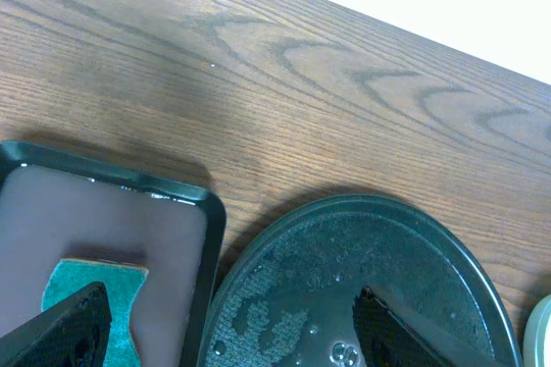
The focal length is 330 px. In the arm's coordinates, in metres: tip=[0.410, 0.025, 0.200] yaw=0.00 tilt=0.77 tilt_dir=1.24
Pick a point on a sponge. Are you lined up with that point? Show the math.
Sponge: at (123, 280)
Where the gripper would land, going straight down: (158, 282)
Offset right in the picture ≈ -0.029 m
Offset up in the picture ≈ 0.002 m
Picture right, in the arm's axes = (cos(yaw), sin(yaw)) = (cos(0.00), sin(0.00)) = (1.000, 0.000)
Picture up, in the arm's axes = (-sin(yaw), cos(yaw)) = (0.000, 1.000)
Move = offset right × picture right + offset up × picture up = -0.029 × (1.000, 0.000) + 0.002 × (0.000, 1.000) = (-0.029, 0.002) m
New position = tip + move = (0.410, 0.025) + (-0.029, 0.002) = (0.381, 0.027) m
Distance to move = √((-0.029)² + 0.002²) = 0.029 m
Lined up (within 0.02 m)? 0.029 ≥ 0.02, so no
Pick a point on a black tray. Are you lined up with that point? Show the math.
Black tray: at (209, 245)
Where the gripper would land, going straight down: (158, 282)
Offset right in the picture ≈ 0.042 m
Offset up in the picture ≈ 0.033 m
Picture right, in the arm's axes = (cos(yaw), sin(yaw)) = (cos(0.00), sin(0.00)) = (1.000, 0.000)
Picture up, in the arm's axes = (-sin(yaw), cos(yaw)) = (0.000, 1.000)
Move = offset right × picture right + offset up × picture up = 0.042 × (1.000, 0.000) + 0.033 × (0.000, 1.000) = (0.042, 0.033) m
New position = tip + move = (0.410, 0.025) + (0.042, 0.033) = (0.452, 0.058) m
Distance to move = √(0.042² + 0.033²) = 0.053 m
Lined up (within 0.02 m)? 0.053 ≥ 0.02, so no
